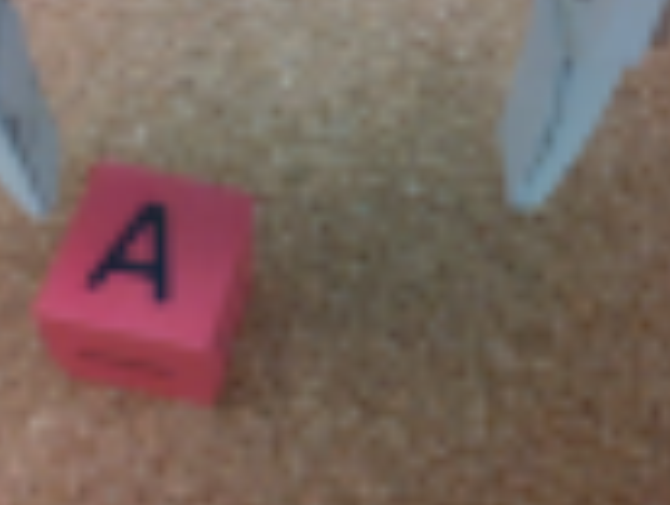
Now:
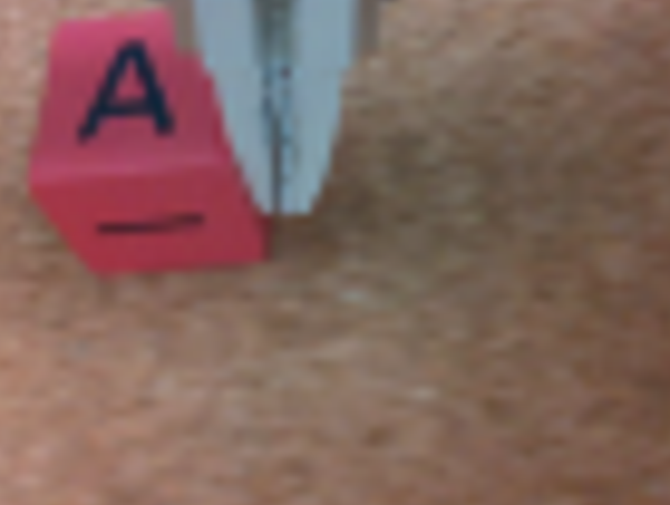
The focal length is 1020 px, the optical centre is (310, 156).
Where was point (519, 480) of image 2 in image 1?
out of view
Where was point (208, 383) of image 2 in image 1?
out of view
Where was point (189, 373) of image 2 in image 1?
out of view
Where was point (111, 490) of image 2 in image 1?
out of view
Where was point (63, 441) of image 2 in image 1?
out of view
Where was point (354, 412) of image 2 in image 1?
out of view
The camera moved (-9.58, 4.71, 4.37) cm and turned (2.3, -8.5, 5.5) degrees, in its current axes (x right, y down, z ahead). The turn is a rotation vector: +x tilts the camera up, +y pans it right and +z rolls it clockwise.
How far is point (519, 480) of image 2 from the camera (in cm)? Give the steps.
Same point in image 1: out of view, so can't triangulate
Depth ≈ 16.1 cm
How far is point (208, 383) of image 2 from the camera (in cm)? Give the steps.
Same point in image 1: out of view, so can't triangulate
Depth ≈ 17.8 cm
